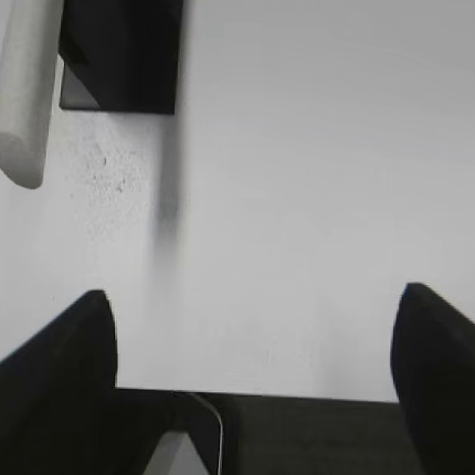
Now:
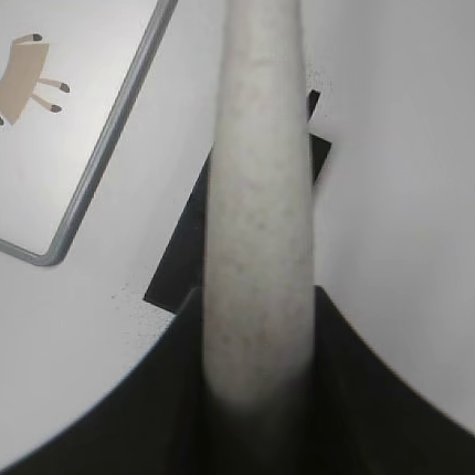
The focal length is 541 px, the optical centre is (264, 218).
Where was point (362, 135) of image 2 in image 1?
out of view
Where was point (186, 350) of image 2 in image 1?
on the gripper
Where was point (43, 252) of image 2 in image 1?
out of view
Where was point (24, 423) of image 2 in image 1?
out of view
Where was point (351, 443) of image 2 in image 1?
on the gripper
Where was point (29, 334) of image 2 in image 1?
out of view
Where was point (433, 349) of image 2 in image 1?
[363, 55]
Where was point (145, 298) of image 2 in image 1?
[60, 105]
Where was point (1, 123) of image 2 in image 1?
out of view
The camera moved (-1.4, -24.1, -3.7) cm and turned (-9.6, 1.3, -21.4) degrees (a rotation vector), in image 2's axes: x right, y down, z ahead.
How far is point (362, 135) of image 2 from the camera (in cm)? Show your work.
Same point in image 1: out of view, so can't triangulate
Estimated depth: about 39.3 cm
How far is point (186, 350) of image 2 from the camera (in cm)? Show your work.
Same point in image 1: it moves with the camera, so can't triangulate
Estimated depth: about 9.0 cm
